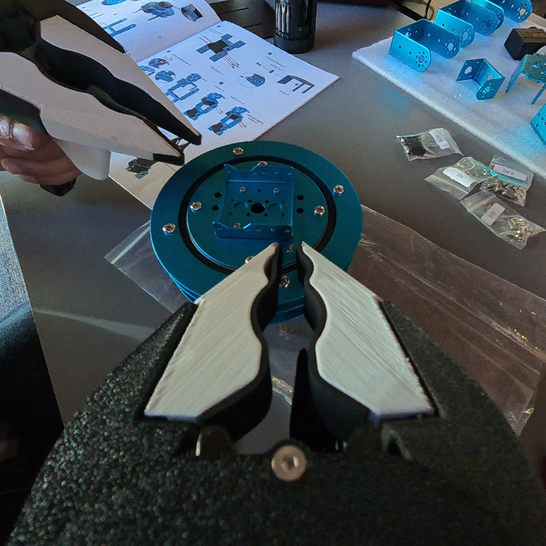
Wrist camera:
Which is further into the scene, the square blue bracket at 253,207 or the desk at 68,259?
The desk
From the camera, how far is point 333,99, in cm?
34.6 centimeters
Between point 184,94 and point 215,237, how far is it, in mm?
280 millimeters
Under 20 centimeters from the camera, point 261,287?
Yes
